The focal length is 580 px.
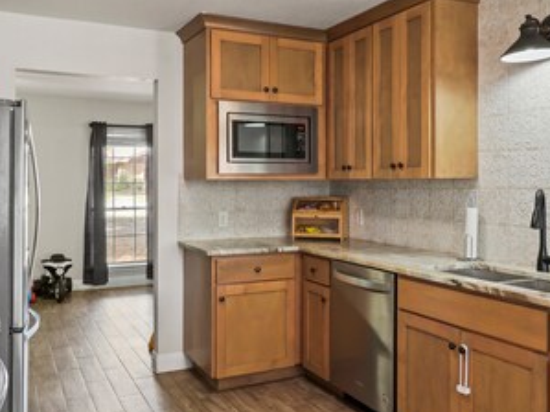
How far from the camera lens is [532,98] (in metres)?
2.89

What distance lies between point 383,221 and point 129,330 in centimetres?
260

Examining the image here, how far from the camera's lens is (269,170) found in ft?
12.9

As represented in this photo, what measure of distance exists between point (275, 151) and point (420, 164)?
1.11 meters

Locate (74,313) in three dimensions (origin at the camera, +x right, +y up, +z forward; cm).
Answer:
(-202, -108, 593)

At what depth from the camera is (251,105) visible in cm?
386

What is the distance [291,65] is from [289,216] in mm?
1147

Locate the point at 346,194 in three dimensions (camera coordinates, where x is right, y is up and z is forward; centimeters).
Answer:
(55, 10, 447)

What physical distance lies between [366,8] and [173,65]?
1.42 metres

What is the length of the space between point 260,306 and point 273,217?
85 cm

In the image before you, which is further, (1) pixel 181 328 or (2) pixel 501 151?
(1) pixel 181 328

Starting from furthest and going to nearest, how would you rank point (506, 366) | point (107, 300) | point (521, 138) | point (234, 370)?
point (107, 300), point (234, 370), point (521, 138), point (506, 366)

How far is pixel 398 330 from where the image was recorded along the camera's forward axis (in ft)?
9.85

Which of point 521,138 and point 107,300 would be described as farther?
point 107,300

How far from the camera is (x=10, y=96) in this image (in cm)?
364

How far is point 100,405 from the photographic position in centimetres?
351

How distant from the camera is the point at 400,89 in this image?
3348mm

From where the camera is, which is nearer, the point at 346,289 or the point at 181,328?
the point at 346,289

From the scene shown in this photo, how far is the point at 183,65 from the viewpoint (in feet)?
13.5

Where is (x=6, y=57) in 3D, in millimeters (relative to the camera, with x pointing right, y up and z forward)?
(-1681, 930, 3609)

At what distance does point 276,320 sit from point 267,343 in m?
0.15

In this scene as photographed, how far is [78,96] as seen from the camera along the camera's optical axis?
7.01m

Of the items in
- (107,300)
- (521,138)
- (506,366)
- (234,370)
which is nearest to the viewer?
(506,366)
